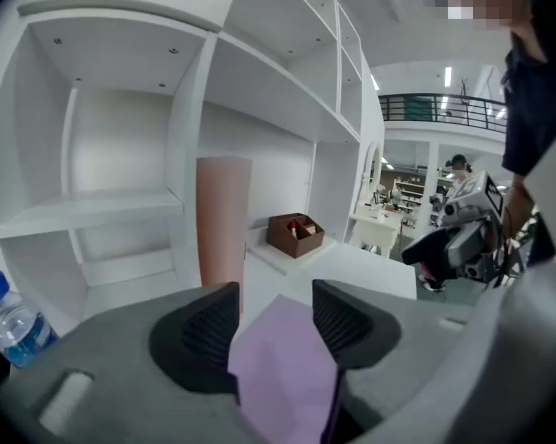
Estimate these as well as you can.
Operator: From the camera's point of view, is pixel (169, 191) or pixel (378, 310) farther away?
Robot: pixel (169, 191)
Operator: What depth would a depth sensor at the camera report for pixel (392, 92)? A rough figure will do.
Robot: around 108 inches
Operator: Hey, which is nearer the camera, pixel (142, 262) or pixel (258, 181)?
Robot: pixel (142, 262)
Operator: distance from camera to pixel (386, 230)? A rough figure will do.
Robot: around 46 inches
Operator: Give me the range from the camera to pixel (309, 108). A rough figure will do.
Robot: around 14 inches
